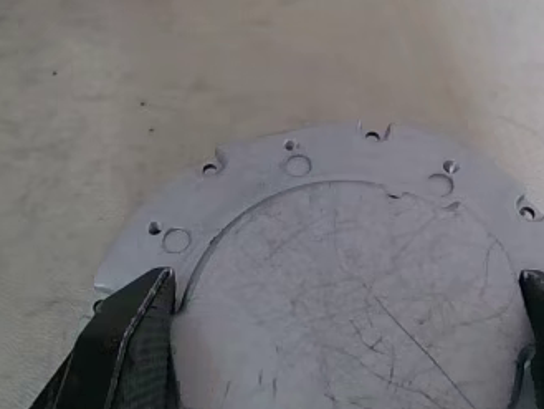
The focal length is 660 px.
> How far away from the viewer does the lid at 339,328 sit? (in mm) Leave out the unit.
98
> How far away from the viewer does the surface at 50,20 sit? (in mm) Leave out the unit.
160
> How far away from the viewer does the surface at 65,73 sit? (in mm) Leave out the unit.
151
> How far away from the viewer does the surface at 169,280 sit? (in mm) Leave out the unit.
103
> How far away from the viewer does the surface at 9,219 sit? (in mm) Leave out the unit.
128
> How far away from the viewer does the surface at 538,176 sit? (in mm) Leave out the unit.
140
